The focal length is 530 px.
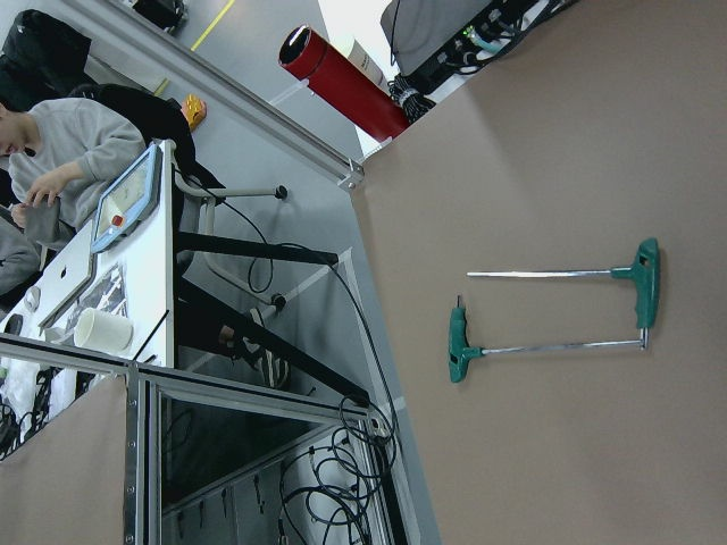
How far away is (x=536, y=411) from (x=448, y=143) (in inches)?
13.80

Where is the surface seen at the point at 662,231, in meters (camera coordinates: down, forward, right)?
(-0.039, 0.467, 0.264)

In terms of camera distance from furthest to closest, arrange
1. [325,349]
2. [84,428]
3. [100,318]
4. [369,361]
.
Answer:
[325,349]
[369,361]
[100,318]
[84,428]

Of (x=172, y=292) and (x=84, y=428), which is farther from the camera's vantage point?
(x=172, y=292)

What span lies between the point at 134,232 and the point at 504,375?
1.045 m

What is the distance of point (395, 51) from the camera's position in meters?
0.782

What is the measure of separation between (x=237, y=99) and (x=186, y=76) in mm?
64

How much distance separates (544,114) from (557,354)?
273 millimetres

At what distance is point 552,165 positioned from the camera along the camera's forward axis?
56.3 cm

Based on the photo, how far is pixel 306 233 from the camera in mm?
2054

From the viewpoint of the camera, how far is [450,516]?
515 millimetres

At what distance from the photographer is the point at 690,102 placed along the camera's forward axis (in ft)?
1.605

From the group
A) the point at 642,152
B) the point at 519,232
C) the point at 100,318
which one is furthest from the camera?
the point at 100,318

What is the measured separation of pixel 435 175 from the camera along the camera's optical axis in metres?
0.671

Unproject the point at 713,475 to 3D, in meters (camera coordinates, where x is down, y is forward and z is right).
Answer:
(0.148, 0.390, 0.260)

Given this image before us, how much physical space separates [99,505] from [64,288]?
2.614 ft

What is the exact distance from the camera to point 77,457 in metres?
0.905

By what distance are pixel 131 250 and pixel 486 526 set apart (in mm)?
1056

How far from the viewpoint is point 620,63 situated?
549mm

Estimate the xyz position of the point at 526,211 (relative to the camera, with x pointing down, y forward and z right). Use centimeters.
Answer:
(-6.8, 56.6, 17.4)

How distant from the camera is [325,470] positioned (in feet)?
4.800

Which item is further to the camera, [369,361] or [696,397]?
[369,361]

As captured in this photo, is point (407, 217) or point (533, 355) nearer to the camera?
point (533, 355)
